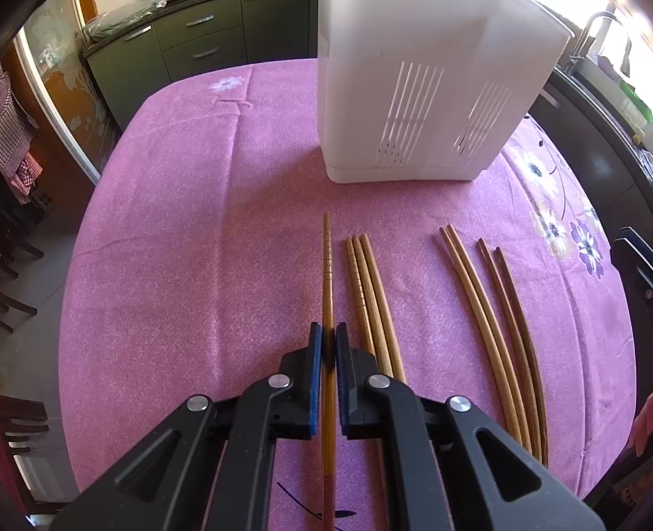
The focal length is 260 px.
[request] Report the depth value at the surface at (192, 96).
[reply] ~230 millimeters.
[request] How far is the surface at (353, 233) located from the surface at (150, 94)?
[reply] ~1624 millimeters.
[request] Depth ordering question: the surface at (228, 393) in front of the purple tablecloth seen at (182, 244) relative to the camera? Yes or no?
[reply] Yes.
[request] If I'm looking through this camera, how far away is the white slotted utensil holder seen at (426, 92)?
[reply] ~105 millimeters.
